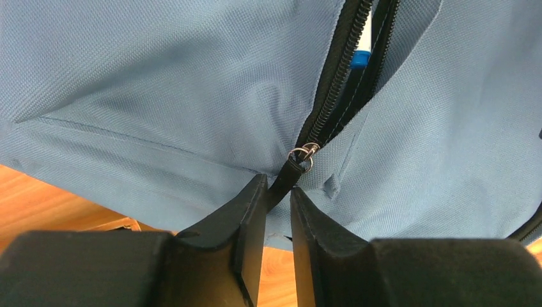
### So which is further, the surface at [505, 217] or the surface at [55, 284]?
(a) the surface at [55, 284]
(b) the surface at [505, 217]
b

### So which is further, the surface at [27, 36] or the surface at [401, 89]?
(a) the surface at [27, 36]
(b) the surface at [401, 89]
b

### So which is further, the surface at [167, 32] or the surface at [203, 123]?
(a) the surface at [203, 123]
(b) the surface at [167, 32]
a

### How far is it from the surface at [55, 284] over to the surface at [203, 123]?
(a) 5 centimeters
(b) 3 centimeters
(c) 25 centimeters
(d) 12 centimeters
d

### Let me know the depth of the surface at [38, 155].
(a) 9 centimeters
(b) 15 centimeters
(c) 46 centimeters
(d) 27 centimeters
b

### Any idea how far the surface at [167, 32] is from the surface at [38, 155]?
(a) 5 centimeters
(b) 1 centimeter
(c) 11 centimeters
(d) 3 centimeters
c

